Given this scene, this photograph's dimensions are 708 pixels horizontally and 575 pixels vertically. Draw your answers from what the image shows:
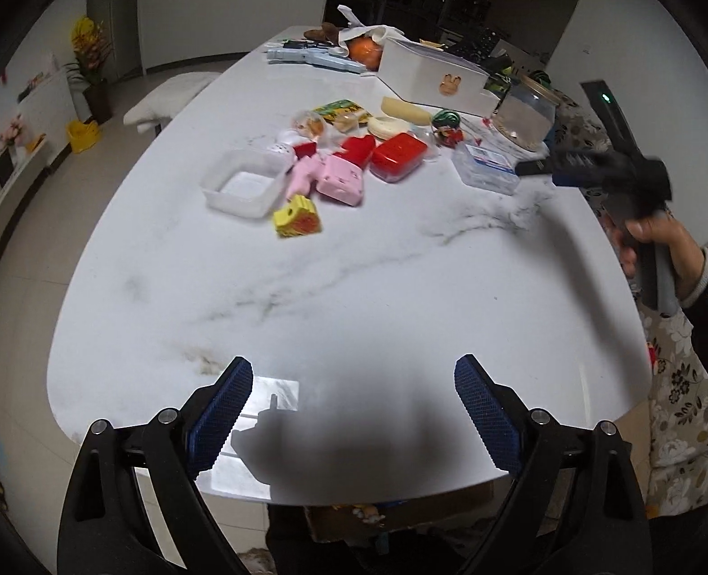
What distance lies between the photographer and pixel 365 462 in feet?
0.506

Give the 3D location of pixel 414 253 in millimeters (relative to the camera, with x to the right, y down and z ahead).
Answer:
(54, -30, 242)

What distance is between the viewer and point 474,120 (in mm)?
451

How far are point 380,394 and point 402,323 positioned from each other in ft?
0.190

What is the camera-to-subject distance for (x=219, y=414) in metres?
0.080

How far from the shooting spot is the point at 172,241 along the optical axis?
0.206 m

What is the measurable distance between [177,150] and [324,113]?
0.203 meters

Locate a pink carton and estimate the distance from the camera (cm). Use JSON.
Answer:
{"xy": [340, 178], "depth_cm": 23.5}

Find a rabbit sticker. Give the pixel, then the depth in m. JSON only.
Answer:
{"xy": [450, 86], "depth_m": 0.401}

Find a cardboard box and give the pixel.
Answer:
(389,511)

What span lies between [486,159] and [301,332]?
1.021ft

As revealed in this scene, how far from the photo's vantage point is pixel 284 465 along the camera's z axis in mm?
145

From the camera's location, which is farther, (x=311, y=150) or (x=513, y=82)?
(x=513, y=82)

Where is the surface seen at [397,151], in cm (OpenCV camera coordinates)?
(4.7, -14.6, 27.1)

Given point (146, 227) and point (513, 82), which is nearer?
point (146, 227)

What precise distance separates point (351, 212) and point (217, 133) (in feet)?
0.736

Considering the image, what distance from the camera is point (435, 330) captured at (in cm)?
21.0

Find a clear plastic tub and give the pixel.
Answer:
[245, 183]

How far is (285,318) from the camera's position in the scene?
19.3 cm

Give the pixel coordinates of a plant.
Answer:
(90, 54)

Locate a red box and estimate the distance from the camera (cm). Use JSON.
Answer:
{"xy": [398, 156], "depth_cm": 26.7}

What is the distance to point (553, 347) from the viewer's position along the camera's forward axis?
22.2 centimetres

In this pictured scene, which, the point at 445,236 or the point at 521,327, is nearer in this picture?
the point at 521,327
